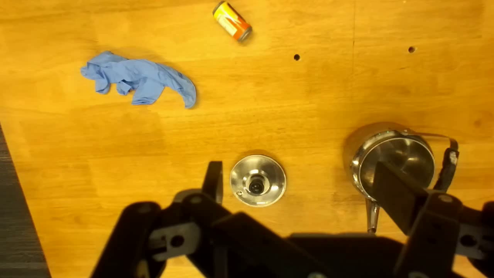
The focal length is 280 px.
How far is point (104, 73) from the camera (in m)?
0.438
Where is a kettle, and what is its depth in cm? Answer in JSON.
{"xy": [415, 158], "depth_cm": 37.2}
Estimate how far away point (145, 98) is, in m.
0.454
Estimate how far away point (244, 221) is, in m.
0.094
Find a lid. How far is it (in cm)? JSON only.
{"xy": [257, 181], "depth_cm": 45.5}
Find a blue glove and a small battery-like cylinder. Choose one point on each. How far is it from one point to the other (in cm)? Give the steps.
Blue glove: pixel (142, 77), depth ≈ 43.8 cm
Small battery-like cylinder: pixel (231, 21), depth ≈ 38.4 cm
Offset in the image plane ≈ 15.4 cm
Depth offset = 43.8 - 38.4 = 5.4 cm
Total distance = sqrt(offset in the image plane^2 + depth offset^2) = sqrt(15.4^2 + 5.4^2) = 16.3 cm
